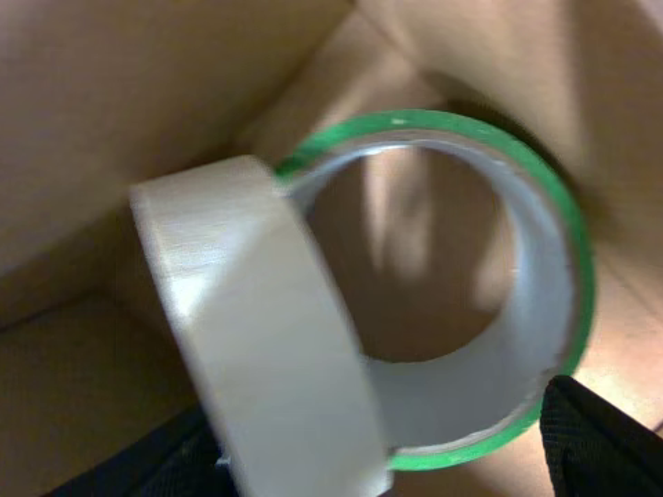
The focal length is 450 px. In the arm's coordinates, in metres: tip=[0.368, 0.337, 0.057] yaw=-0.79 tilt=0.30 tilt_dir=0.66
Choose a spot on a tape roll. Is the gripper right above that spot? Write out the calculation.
Tape roll: pixel (460, 399)
Going straight down, the gripper lands at: (392, 318)
Gap right in the image ≈ 0.020 m
Gap up in the image ≈ -0.017 m
Image right, in the arm's axes = (cos(yaw), sin(yaw)) = (cos(-0.79), sin(-0.79)) = (0.704, -0.710)
Image up, in the arm's axes = (-sin(yaw), cos(yaw)) = (0.710, 0.704)
Move = gap right * image right + gap up * image up = 0.020 * (0.704, -0.710) + (-0.017) * (0.710, 0.704) = (0.002, -0.026) m
New position = tip + move = (0.368, 0.337) + (0.002, -0.026) = (0.370, 0.311) m
Distance to move = sqrt(0.002^2 + (-0.026)^2) = 0.026 m
Lined up (within 0.02 m)? 0.026 >= 0.02, so no
